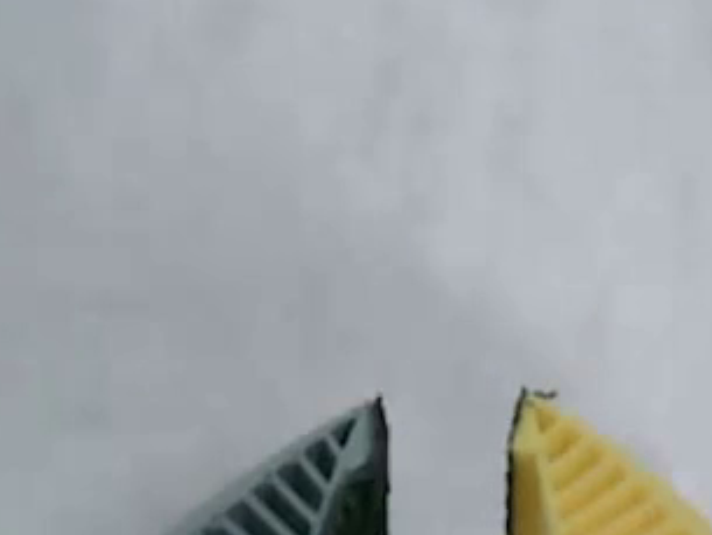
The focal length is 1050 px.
Under 7.8 centimeters from the camera, the spot at pixel (101, 139)? Return a boolean.

false

Quick one: depth of the spot at pixel (426, 45)? [centimeters] Number only.

16.2

What's the z-distance of the spot at pixel (643, 220) from the camera? [centimeters] Number only.

15.7

Range to the spot at pixel (323, 276)? [centimeters] Number only.

16.5

How far is the spot at pixel (12, 398) from where the picture was taken? [centimeters] Number only.

17.3

Depth to the spot at pixel (283, 311), please. [centimeters] Number only.

16.6

